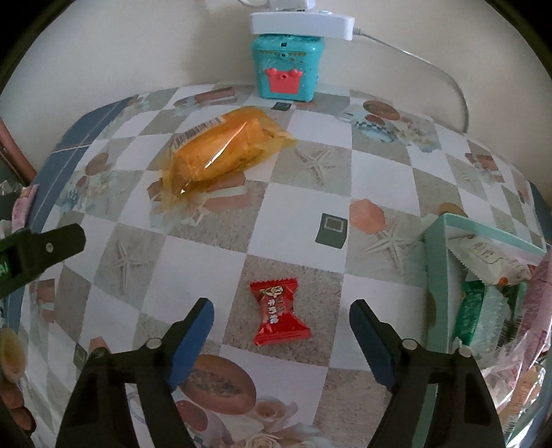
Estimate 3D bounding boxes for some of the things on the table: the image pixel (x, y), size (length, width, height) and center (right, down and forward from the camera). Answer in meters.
red wrapped candy: [279, 324]; [0.037, 0.029, 0.019]; [0.001, 0.049, 0.113] m

